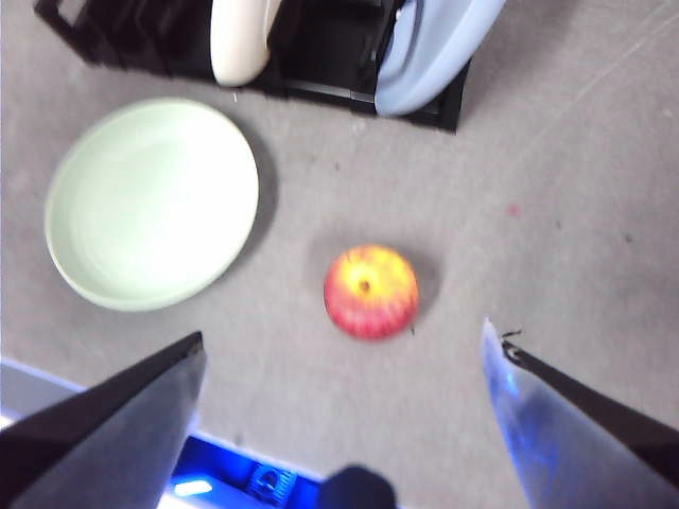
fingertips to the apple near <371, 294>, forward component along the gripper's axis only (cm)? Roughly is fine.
19 centimeters in the pointing direction.
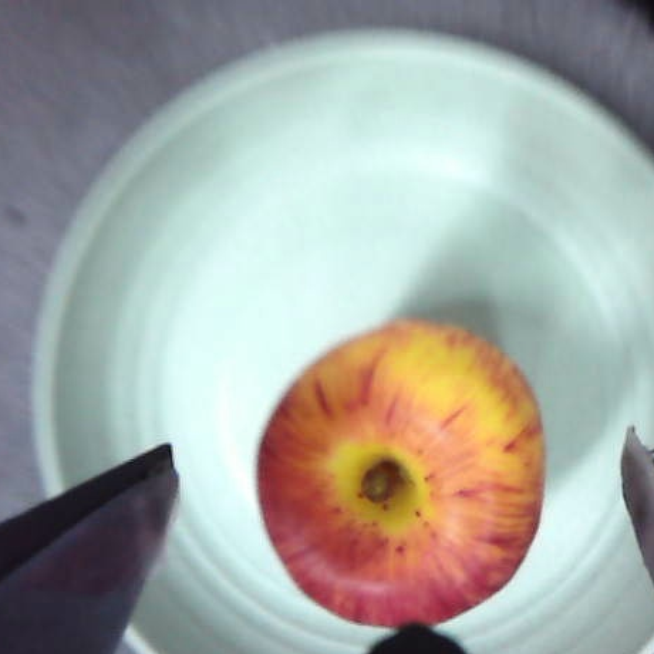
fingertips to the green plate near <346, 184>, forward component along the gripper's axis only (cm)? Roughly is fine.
9 centimeters in the pointing direction.
